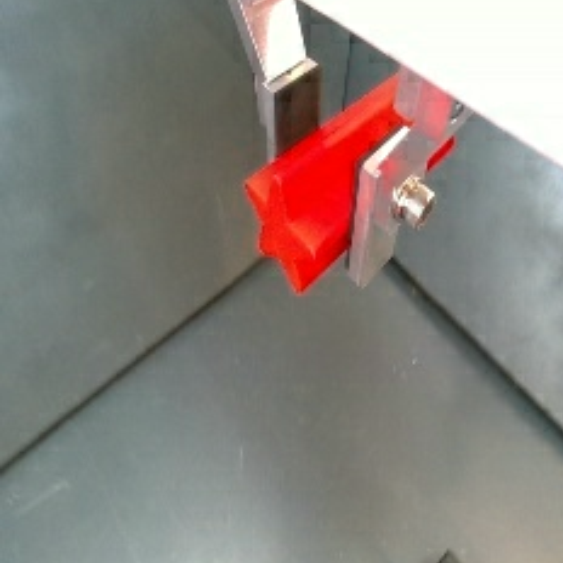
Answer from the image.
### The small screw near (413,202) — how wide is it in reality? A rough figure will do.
1 centimeter

